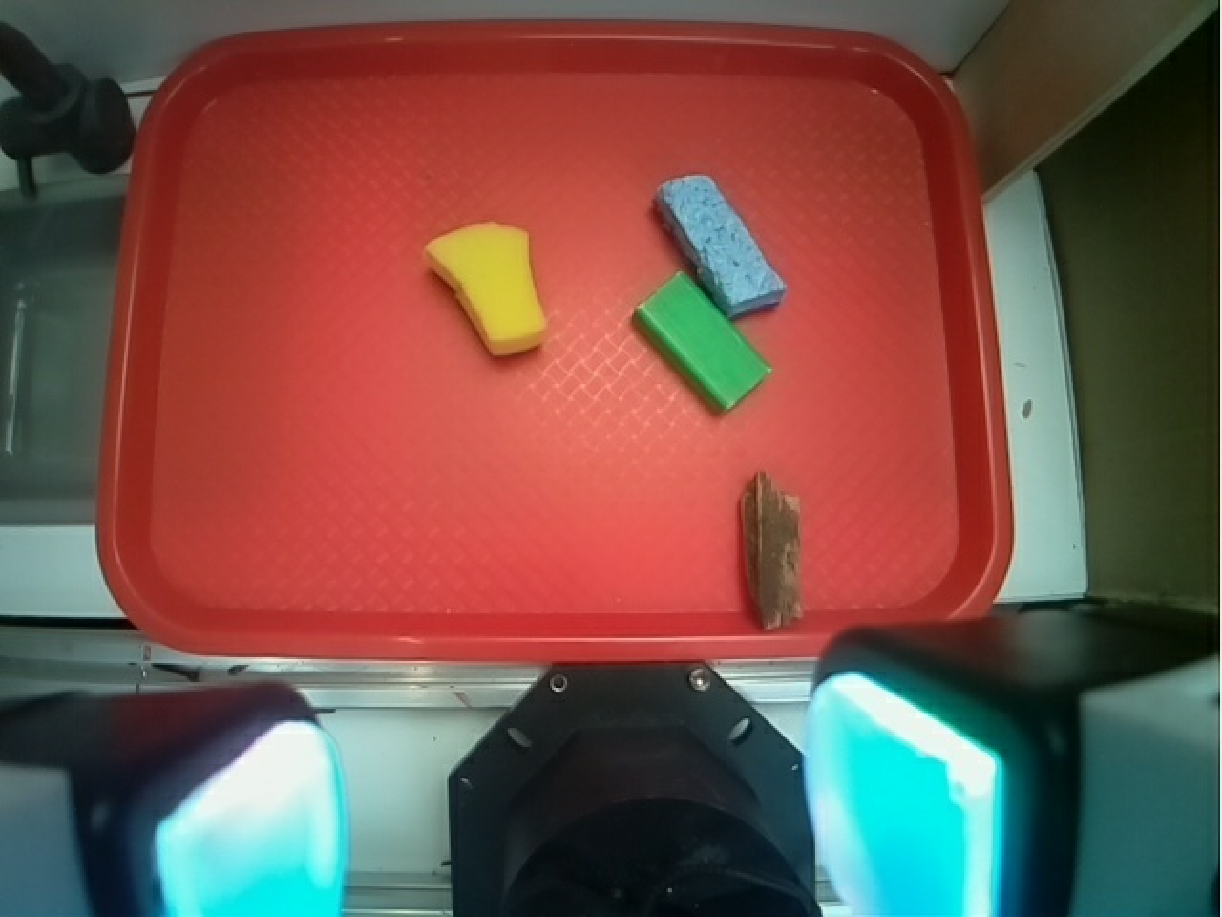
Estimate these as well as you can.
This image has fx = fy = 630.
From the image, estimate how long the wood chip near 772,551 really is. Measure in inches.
2.6in.
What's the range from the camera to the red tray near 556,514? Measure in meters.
0.284m.
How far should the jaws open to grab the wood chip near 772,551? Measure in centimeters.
2.5cm.
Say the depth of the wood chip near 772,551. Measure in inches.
10.6in.
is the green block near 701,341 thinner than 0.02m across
No.
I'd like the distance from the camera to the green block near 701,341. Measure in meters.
0.278m.
